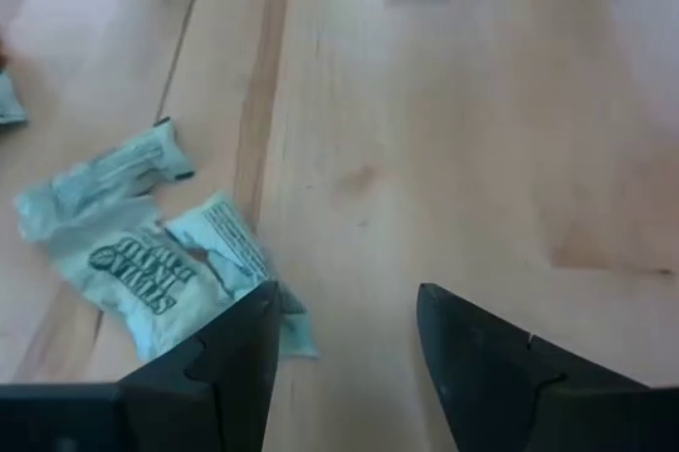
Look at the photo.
Please report the left/right offset of the packet at pixel x=115, y=177 from the gripper. Use centimeters. A rough figure will do. Answer in a sentence. The left-right offset of the packet at pixel x=115, y=177 with respect to the end effector is 8 cm to the left.
Estimate how much forward motion is left before the fingertips draw even with the packet at pixel x=115, y=177. Use centimeters. A rough figure will do. Answer in a sentence. Along where the gripper points, the separation between its tips and the packet at pixel x=115, y=177 is 4 cm.
